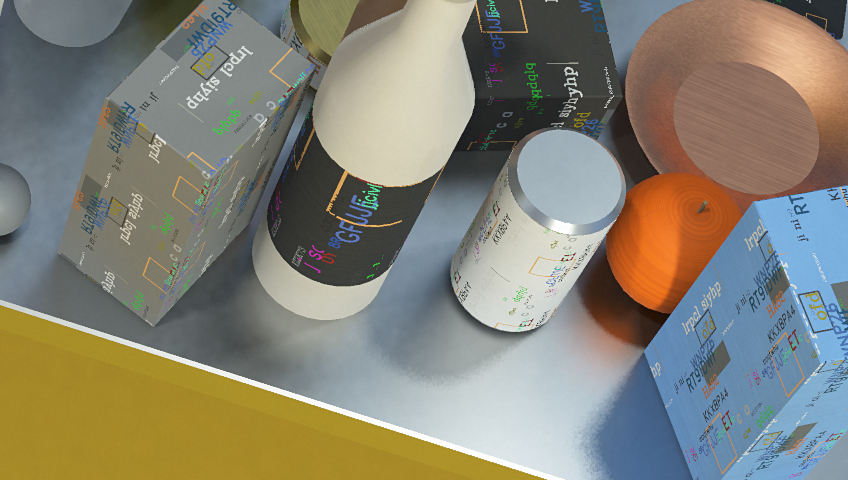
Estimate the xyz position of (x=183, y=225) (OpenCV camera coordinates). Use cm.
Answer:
(-12.2, -0.7, 142.2)

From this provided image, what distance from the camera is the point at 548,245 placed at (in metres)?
1.482

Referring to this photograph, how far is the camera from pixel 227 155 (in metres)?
1.384

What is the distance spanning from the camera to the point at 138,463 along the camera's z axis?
2490mm

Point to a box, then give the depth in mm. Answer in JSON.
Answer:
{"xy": [183, 156], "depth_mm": 1378}

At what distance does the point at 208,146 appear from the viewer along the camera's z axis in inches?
54.49

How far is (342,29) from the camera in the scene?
5.242 ft

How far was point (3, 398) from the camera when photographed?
97.88 inches

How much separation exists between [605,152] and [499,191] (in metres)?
0.061

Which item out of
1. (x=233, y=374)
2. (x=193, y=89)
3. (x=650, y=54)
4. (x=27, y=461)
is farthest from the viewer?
(x=27, y=461)

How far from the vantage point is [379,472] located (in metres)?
2.548

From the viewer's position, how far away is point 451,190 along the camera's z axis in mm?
1606

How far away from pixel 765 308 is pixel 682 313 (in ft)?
0.312

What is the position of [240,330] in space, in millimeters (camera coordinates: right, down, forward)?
(-100, 49, 1527)

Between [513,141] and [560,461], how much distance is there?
19.8 cm

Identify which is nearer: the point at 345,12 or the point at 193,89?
the point at 193,89

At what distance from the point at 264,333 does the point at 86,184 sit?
142 mm

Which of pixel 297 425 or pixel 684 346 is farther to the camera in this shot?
pixel 297 425
